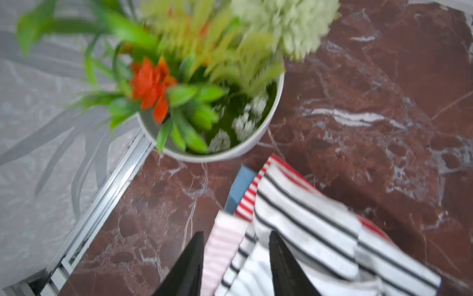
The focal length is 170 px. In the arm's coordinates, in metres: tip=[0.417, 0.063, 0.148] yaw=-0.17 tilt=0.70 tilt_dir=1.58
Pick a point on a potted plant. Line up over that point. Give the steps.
Potted plant: pixel (204, 102)
Where the gripper would land: (248, 214)
Offset right in the image ≈ -0.017 m
Offset up in the image ≈ 0.076 m
Image right, in the arm's axes = (cos(yaw), sin(yaw)) = (cos(-0.17), sin(-0.17)) = (0.986, -0.169)
Image up, in the arm's axes = (-sin(yaw), cos(yaw)) = (0.169, 0.986)
Move = offset right × image right + offset up × image up = -0.017 × (0.986, -0.169) + 0.076 × (0.169, 0.986) = (-0.004, 0.078) m
New position = tip + move = (0.417, 0.063) + (-0.004, 0.078) = (0.413, 0.141) m
Length of the move = √((-0.004)² + 0.078²) = 0.078 m
Lined up before the move (within 0.02 m)? 0.078 ≥ 0.02, so no
